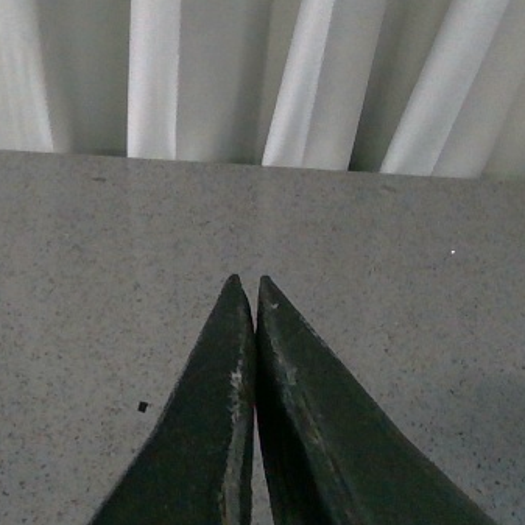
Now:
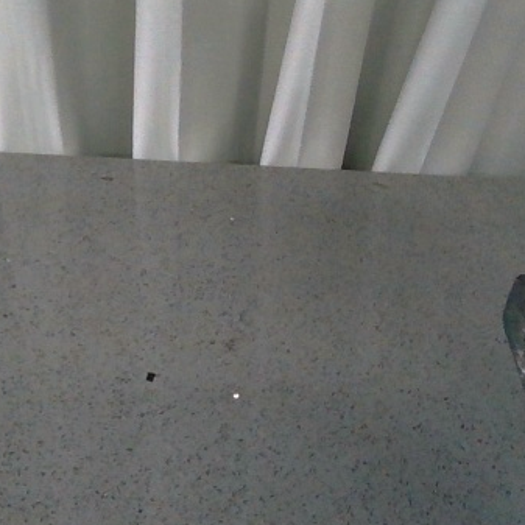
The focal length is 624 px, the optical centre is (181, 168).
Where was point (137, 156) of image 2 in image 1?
[132, 154]
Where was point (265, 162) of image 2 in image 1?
[267, 162]
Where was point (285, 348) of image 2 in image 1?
hidden
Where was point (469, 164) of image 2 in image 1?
[483, 166]
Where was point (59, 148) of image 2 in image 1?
[49, 145]
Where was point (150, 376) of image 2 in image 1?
[142, 406]
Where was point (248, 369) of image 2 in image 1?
hidden
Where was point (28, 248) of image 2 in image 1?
[14, 258]
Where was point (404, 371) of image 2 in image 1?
[415, 401]
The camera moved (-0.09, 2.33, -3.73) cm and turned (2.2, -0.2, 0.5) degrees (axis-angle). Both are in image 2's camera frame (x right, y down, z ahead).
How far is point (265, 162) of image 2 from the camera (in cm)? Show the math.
Same point in image 1: (267, 162)
Lens distortion: small
Corrected for the turn = (267, 162) rotated by (-2.2, 0.2, -0.5) degrees = (269, 185)
Parallax in y = 185 - 162 = 23 px
Pixels from centre = 185 - 168 = 17 px
Depth = (focal length * move down - pixels from centre * move ahead) / parallax = (624 * 2.33 - 17 * (-3.73)) / 23 = (1453.92 - (-63.41)) / 23 = 1517.33 / 23 = 66.0 cm
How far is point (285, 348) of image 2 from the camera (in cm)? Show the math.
Same point in image 1: hidden, so can't triangulate
Depth ≈ 44.4 cm
